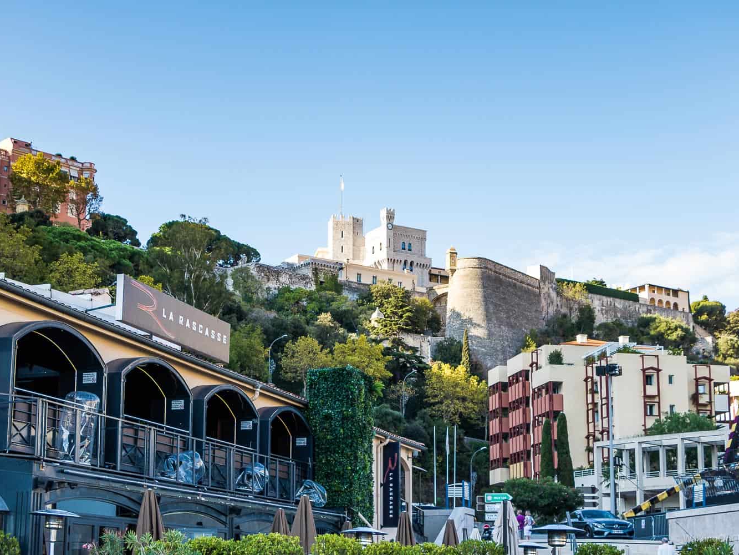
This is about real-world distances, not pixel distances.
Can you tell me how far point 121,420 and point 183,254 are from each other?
49230 mm

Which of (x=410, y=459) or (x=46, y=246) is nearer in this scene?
(x=410, y=459)

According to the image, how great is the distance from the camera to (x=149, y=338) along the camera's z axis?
70.4 feet

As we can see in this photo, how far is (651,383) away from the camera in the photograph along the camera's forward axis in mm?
69495

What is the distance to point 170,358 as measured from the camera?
21845 millimetres

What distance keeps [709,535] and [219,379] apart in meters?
12.0

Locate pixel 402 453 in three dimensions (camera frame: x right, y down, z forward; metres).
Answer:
(1.20, 6.44, 37.50)

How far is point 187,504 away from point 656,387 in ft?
178

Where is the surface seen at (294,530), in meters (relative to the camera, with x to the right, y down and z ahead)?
(-1.53, 5.12, 20.70)

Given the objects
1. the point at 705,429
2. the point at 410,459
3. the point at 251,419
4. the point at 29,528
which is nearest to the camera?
the point at 29,528

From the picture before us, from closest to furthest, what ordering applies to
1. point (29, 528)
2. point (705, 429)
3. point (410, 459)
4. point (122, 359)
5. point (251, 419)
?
point (29, 528)
point (122, 359)
point (251, 419)
point (410, 459)
point (705, 429)

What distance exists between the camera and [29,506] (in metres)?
15.3

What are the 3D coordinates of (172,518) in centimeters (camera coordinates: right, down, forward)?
(-385, 471, 1997)

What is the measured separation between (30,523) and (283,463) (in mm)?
11851

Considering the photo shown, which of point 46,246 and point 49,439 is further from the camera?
point 46,246

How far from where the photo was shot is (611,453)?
1848 inches

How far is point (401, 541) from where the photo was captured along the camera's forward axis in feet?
80.4

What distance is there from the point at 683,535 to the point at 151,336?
14.1 m

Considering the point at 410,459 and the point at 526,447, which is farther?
the point at 526,447

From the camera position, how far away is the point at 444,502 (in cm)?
7687

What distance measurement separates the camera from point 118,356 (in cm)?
2024

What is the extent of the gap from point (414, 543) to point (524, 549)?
2.82m

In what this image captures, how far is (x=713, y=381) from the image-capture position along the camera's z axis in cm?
7124
